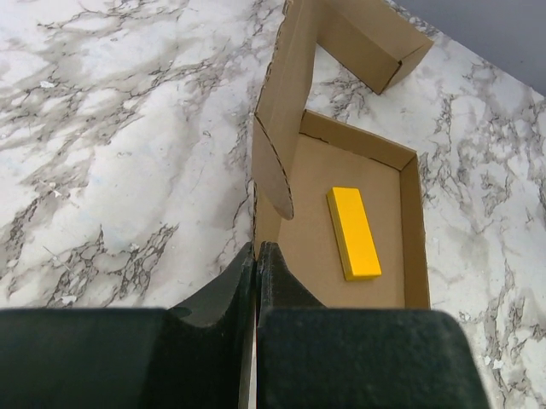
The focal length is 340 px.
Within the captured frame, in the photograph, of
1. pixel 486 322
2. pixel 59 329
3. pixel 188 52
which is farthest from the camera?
pixel 188 52

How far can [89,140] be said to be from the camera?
291mm

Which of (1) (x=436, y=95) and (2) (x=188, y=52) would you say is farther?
(1) (x=436, y=95)

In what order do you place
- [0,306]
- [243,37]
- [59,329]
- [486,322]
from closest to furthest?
1. [59,329]
2. [0,306]
3. [486,322]
4. [243,37]

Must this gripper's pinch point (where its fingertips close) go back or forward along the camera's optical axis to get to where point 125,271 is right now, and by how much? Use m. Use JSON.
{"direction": "forward", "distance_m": 0.100}

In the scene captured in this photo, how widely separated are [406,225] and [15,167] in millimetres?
345

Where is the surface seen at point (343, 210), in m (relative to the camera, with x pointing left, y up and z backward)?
(-0.061, -0.002, -0.306)

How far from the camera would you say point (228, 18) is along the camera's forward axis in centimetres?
42.4

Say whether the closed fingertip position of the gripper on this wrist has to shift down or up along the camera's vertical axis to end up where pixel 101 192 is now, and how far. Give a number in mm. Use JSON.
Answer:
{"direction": "up", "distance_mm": 32}

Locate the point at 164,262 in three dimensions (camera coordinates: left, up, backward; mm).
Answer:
(87, -41, -260)

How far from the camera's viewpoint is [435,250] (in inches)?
13.32

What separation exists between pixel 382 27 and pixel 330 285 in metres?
0.334

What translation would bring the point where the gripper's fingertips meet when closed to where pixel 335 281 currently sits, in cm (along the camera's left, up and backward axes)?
(-5.8, -4.3, -13.6)

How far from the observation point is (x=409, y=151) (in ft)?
1.149

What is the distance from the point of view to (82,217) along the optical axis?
25.9 cm

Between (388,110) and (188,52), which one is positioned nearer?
(188,52)

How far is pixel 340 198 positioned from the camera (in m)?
0.312

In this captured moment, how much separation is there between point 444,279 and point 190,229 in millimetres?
245

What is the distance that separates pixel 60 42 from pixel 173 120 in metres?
0.143

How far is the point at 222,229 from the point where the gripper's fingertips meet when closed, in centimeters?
14.2

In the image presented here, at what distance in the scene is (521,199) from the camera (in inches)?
16.33

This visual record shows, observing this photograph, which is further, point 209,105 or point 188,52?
point 188,52

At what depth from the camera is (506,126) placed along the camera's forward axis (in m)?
0.483

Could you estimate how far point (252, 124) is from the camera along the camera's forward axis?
352 mm

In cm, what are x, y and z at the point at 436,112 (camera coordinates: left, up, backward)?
(-21.8, 13.2, -45.2)

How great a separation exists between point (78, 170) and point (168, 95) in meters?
0.119

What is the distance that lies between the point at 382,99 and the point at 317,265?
260mm
